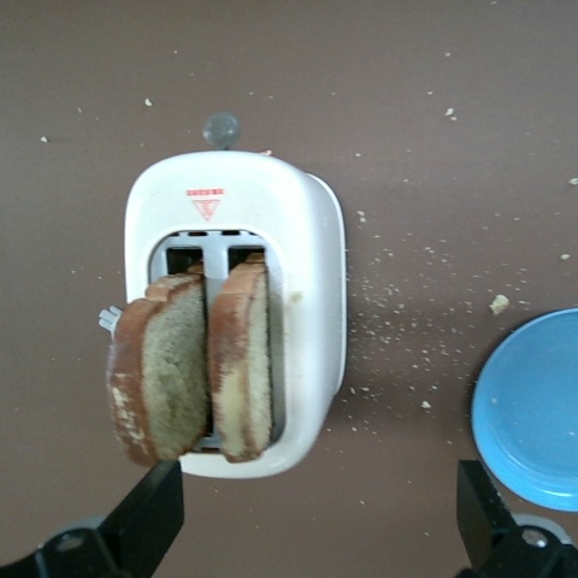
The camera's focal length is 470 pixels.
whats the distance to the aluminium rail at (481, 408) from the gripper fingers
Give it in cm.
This photo doesn't show any aluminium rail.

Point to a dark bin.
I can't see the dark bin here.

